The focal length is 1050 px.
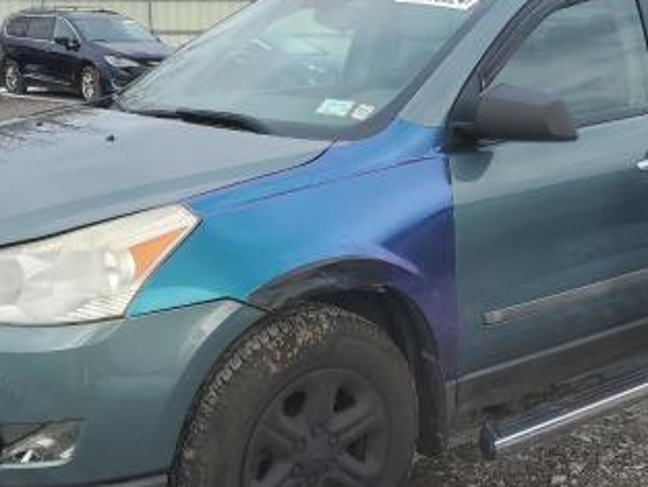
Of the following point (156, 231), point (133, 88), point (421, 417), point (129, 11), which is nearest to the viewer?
point (156, 231)

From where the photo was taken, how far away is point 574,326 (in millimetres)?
3389

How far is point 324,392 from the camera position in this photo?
2805 millimetres

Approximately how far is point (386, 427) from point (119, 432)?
81 cm

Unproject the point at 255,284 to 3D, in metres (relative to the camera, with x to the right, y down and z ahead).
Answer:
(-0.17, 0.10, 2.62)

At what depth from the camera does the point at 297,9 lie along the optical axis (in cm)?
397

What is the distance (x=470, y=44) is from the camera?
3229mm

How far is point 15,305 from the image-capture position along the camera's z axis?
98.3 inches

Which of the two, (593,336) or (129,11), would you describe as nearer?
(593,336)

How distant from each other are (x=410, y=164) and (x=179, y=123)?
2.65 ft

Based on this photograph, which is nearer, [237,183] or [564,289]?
[237,183]

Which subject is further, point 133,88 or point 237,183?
point 133,88

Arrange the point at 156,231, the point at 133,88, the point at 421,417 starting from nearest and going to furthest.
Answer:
the point at 156,231
the point at 421,417
the point at 133,88

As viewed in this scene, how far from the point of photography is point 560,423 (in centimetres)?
324

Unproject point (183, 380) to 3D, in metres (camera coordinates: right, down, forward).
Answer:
(-0.34, 0.33, 2.53)

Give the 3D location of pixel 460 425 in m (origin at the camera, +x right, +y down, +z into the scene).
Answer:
(0.43, 0.57, 3.26)

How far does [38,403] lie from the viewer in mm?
2442

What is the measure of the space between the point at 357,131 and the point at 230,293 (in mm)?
714

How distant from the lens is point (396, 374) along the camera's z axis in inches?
116

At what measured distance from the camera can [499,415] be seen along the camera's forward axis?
400 centimetres

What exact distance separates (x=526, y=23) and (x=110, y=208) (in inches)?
59.7

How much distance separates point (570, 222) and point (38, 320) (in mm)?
1669

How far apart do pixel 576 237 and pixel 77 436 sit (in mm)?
1675
